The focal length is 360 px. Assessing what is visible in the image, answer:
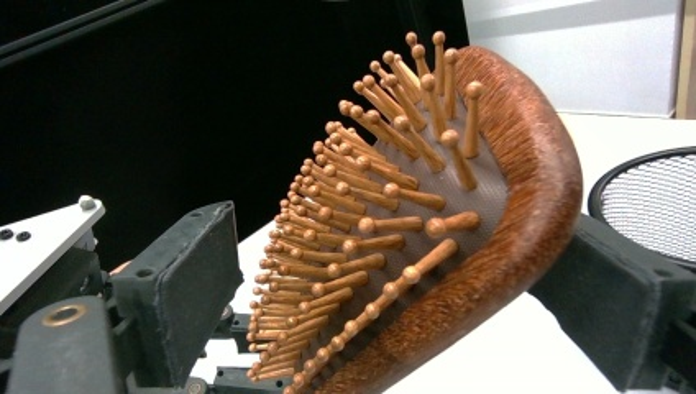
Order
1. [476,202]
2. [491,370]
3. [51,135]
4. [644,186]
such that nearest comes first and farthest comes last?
[476,202]
[644,186]
[491,370]
[51,135]

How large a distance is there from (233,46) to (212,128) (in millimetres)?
276

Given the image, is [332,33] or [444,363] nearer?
[444,363]

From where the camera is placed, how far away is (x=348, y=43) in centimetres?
139.3

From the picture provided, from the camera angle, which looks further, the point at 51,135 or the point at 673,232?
the point at 51,135

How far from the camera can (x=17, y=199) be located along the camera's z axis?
96.3 cm

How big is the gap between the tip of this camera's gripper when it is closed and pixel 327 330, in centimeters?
3.7

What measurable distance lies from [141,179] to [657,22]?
1633mm

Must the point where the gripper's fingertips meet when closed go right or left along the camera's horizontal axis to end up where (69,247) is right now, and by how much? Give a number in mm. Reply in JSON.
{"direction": "left", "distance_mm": 140}

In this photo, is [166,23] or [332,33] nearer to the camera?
[166,23]

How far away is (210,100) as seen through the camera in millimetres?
1159

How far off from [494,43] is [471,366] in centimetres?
154.9

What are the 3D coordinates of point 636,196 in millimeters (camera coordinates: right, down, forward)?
(160, 0, 196)

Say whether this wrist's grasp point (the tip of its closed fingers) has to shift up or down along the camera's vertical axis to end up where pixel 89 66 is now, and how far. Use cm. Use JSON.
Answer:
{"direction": "up", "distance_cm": 35.6}

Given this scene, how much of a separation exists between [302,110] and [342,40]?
31.6cm

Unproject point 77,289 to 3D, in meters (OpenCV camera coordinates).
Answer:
(-0.127, 0.044, 0.167)

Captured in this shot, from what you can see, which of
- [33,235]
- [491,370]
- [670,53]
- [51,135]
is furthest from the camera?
[670,53]

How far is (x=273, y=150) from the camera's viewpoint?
133.1 centimetres

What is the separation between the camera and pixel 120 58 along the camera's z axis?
98.5 centimetres

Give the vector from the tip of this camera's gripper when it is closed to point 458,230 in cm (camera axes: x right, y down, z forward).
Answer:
(1.6, 0.1, -3.3)

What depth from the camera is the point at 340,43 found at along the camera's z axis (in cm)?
137.6

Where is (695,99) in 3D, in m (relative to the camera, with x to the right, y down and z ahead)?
(1.132, -0.316, 1.157)

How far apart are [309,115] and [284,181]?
272 mm

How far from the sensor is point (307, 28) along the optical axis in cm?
129.5

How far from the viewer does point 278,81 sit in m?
1.278

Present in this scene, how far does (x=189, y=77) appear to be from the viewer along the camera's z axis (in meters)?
1.104

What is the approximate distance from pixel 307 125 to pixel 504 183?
1.357m
